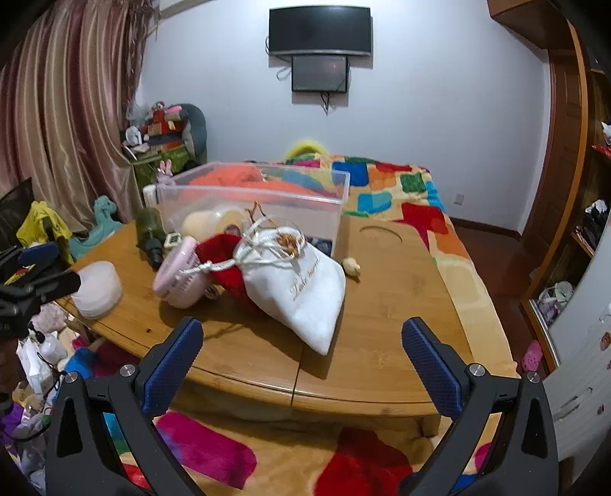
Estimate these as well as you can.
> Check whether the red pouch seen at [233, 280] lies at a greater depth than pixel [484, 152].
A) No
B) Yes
A
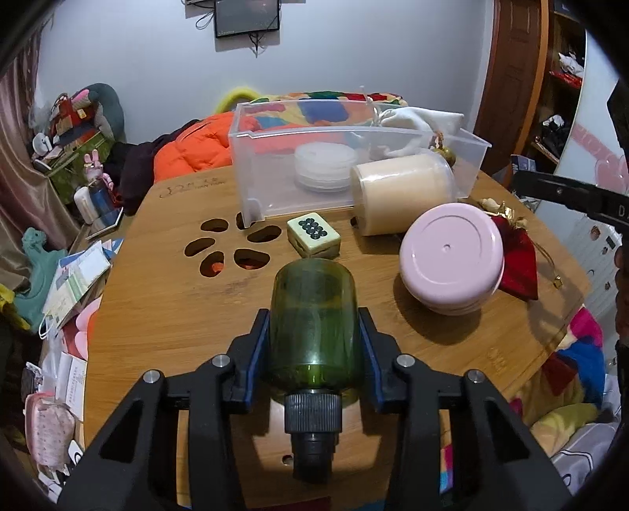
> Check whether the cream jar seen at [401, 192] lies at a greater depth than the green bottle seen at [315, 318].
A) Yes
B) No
A
